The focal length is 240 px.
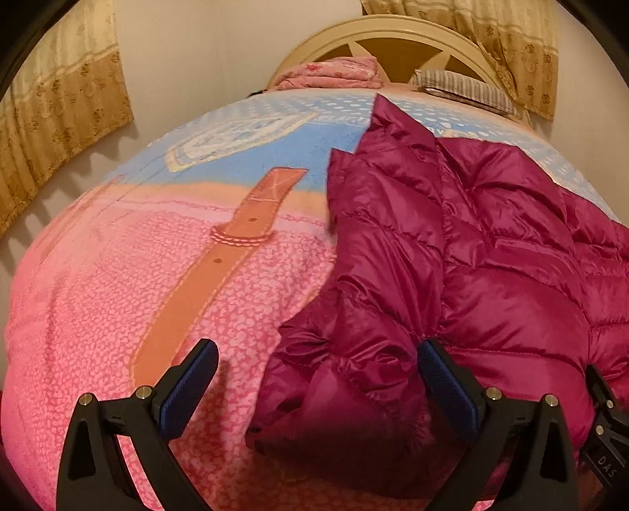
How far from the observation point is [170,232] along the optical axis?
0.698 ft

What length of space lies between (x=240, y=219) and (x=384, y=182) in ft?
0.46

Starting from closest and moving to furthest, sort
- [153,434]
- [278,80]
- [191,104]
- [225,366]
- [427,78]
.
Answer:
[153,434] → [225,366] → [427,78] → [278,80] → [191,104]

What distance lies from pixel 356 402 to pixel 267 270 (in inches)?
4.51

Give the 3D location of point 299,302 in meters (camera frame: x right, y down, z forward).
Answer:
(-0.011, 0.020, 0.151)

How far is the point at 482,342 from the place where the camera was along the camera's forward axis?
0.310 ft

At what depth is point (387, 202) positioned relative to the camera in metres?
0.12

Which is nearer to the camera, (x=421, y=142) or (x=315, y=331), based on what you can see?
(x=315, y=331)

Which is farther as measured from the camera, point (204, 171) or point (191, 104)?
point (191, 104)

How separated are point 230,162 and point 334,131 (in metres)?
0.19

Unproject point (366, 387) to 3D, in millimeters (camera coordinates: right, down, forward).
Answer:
(20, 46, 86)

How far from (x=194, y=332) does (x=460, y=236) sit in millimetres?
174

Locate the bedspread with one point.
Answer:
[98,299]

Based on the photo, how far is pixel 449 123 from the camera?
0.46 m

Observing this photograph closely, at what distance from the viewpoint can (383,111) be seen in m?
0.16

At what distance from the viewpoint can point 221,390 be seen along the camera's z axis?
0.370 ft

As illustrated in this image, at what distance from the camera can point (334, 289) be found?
4.14 inches

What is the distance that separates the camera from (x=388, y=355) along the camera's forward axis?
0.09 metres
